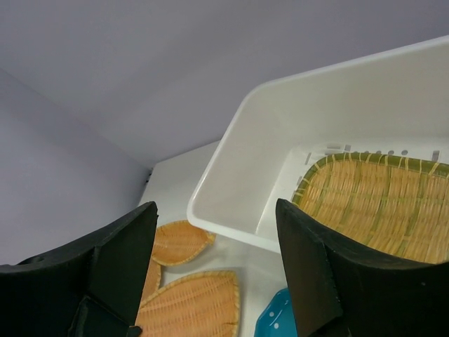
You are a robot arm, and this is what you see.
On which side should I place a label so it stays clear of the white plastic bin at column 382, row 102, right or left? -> Left
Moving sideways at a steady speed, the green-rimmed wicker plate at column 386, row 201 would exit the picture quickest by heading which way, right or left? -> Right
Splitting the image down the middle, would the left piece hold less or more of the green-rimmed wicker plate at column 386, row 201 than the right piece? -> Less
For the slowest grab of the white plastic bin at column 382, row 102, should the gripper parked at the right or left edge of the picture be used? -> Left
